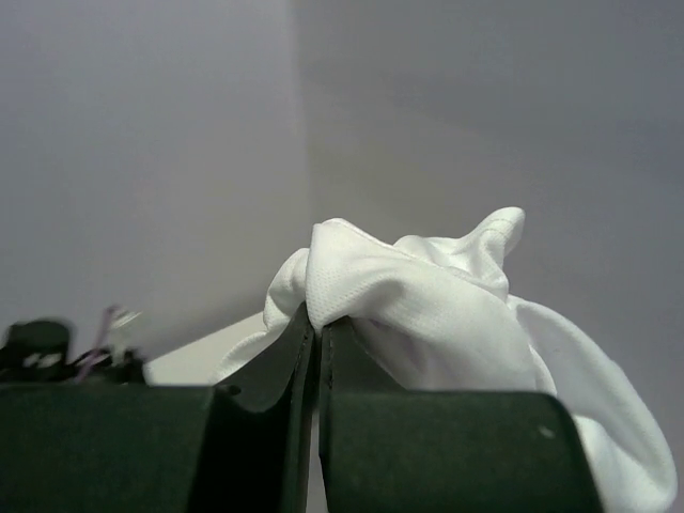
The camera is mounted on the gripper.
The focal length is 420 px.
From the camera, how far is pixel [187, 249]? In centimeters, please. Answer in JSON.
Answer: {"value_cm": 93.1}
From the camera, how far is pixel [175, 157]? In centimeters, please. Answer in JSON.
Answer: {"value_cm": 82.8}
From the camera, how far is pixel [606, 149]? In centimeters, please. Answer in JSON.
Answer: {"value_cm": 41.4}
From the camera, how far is pixel [215, 113]? In centimeters, please. Answer in JSON.
Answer: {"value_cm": 82.9}
From the camera, how far is pixel [377, 302]? In centimeters, please. Answer in JSON.
Answer: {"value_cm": 12.6}
From the camera, how far is pixel [143, 98]? In centimeters, please. Answer in JSON.
Answer: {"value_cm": 74.9}
distance from camera to pixel [242, 188]? In centimeters, please. Answer in JSON.
Answer: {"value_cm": 93.3}
Pixel [187, 249] from pixel [242, 188], distance? In centimeters, please. Answer in JSON.
Answer: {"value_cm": 18.2}
